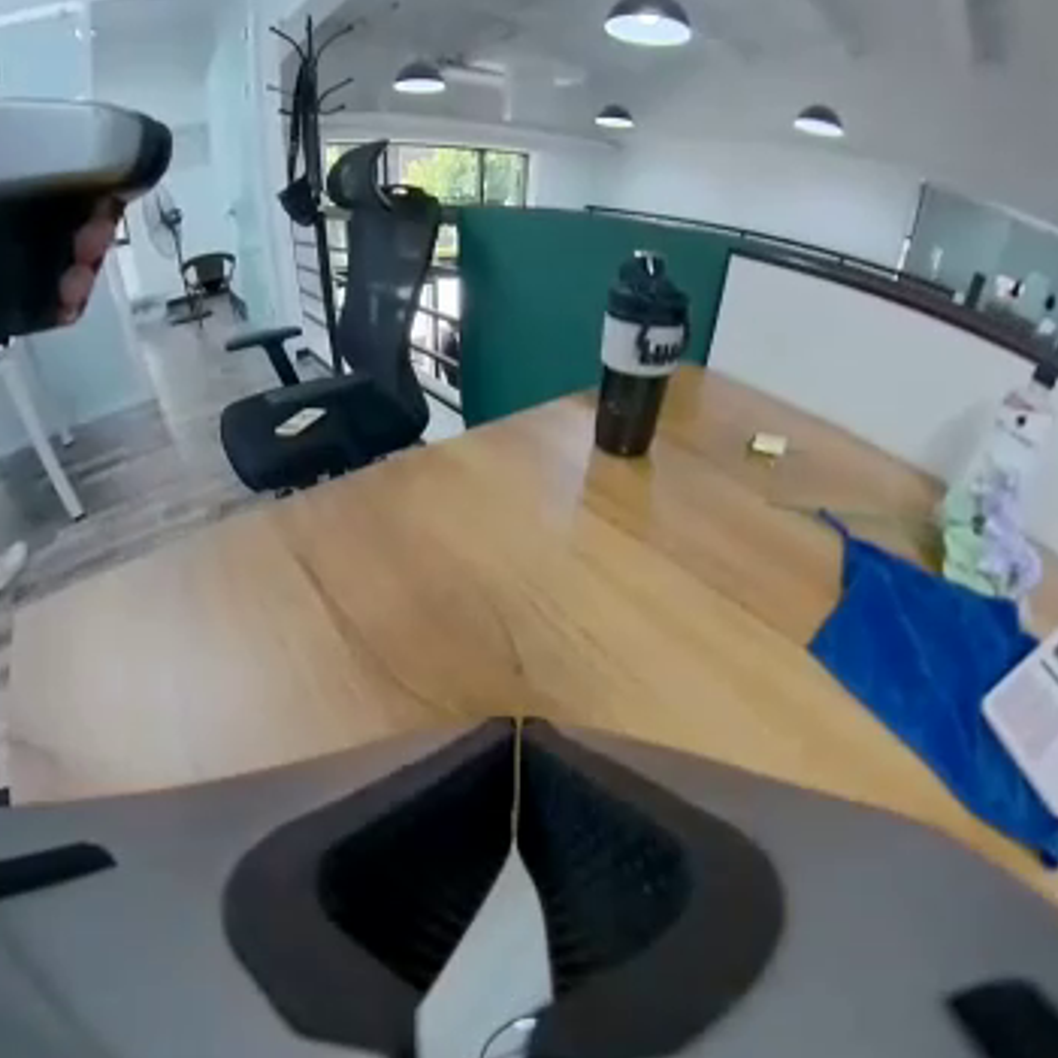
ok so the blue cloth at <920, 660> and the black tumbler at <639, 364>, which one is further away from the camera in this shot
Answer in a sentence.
The more distant is the black tumbler.
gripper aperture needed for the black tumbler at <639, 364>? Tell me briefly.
Around 0.079 m across.
